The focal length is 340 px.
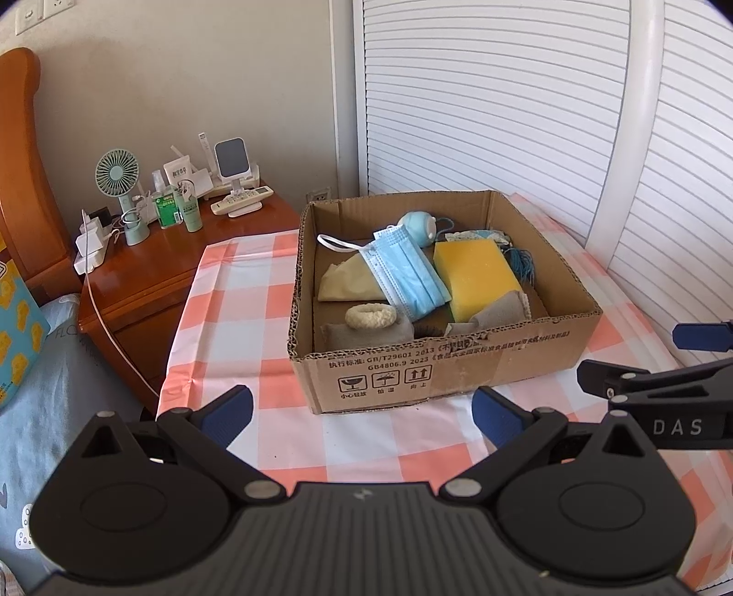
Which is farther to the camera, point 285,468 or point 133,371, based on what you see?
point 133,371

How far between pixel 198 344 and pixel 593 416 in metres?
0.39

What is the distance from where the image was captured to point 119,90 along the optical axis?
53.0 cm

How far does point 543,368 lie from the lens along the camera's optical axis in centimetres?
26.2

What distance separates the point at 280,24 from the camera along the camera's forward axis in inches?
25.21

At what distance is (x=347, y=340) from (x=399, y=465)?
11.1 centimetres

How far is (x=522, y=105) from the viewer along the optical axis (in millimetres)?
464

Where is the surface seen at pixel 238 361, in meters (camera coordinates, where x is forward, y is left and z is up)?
(0.308, 0.117, -0.053)

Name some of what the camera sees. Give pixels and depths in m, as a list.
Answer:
- grey cloth pouch [367,333]: 0.286 m
- checked counter [257,298]: 0.375 m
- pale blue round toy [417,225]: 0.382 m
- yellow sponge [477,275]: 0.312 m
- beige cloth [348,282]: 0.335 m
- cardboard box [458,367]: 0.241 m

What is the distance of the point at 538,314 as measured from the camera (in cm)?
31.5

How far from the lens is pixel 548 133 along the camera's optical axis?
449mm

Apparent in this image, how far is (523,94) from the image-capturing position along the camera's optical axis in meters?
0.45

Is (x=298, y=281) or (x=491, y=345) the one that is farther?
(x=298, y=281)

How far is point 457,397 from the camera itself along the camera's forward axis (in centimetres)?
27.2

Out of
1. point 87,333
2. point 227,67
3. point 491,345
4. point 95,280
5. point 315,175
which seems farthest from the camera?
point 315,175

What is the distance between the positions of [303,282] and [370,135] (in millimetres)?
763

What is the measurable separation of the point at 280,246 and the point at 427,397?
0.29m

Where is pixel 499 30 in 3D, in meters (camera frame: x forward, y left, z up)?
(0.408, -0.237, 0.475)
